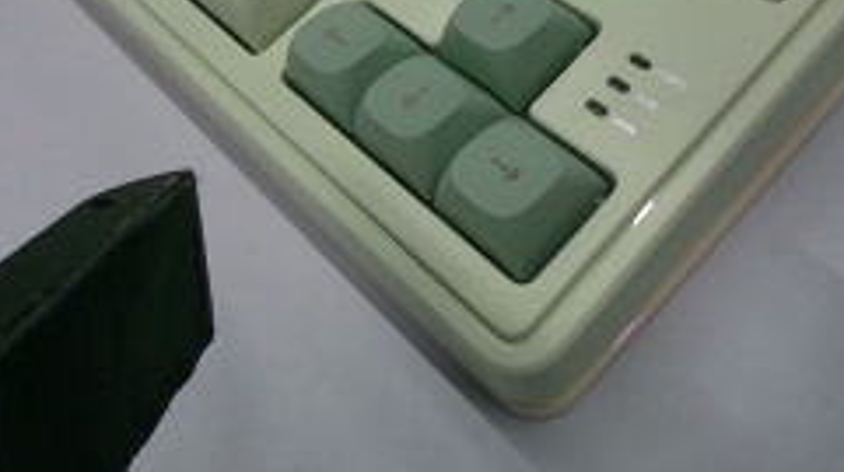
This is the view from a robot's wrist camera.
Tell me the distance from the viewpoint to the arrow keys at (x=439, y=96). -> 110 millimetres
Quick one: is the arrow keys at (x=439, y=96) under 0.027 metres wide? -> Yes
